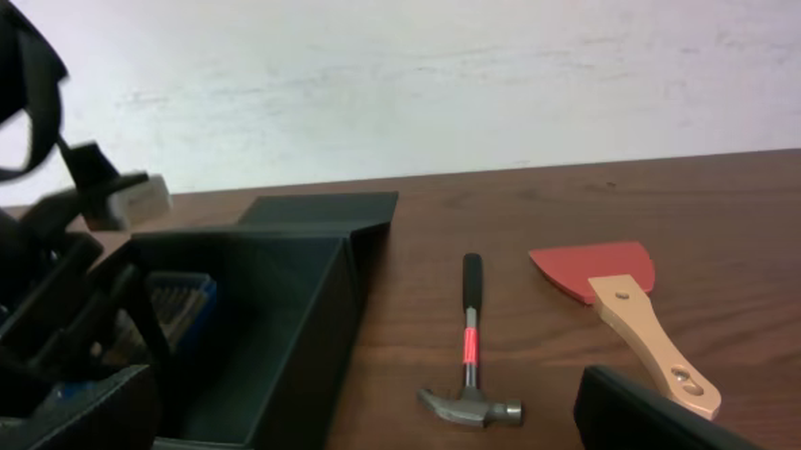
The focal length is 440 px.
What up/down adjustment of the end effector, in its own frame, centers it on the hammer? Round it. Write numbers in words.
fourteen centimetres down
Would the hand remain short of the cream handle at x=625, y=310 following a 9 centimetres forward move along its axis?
yes
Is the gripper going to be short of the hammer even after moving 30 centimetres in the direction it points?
no
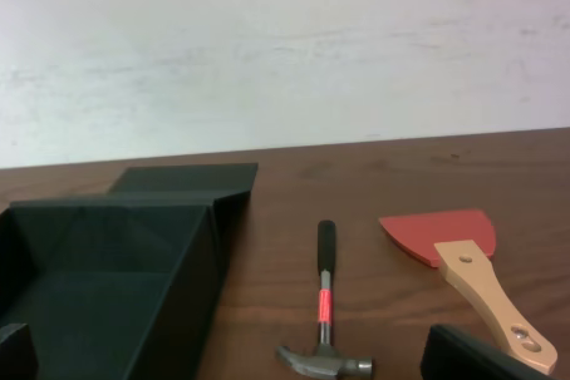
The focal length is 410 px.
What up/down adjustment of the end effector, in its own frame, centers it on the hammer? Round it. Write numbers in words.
fourteen centimetres down
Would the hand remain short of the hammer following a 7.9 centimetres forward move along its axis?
yes
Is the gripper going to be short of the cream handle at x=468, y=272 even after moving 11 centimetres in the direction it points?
yes
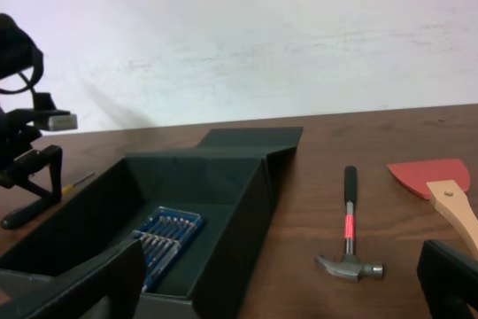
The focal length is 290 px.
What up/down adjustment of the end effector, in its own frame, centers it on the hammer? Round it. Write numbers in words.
fourteen centimetres down
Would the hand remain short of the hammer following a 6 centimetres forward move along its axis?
yes
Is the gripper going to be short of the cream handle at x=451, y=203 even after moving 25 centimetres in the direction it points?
no
